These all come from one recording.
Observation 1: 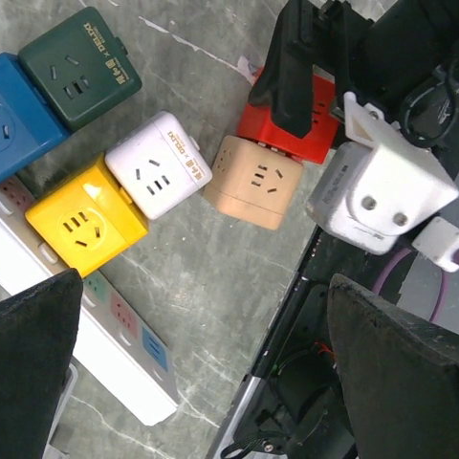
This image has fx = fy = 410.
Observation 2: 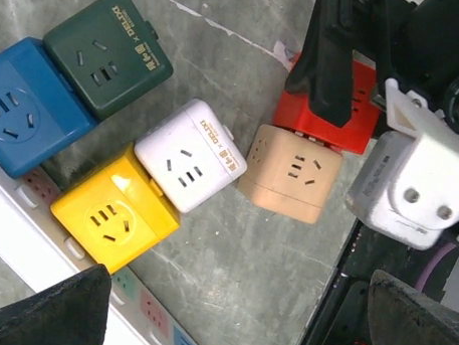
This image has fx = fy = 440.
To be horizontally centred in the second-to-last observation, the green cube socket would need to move right.
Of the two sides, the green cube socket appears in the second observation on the left.
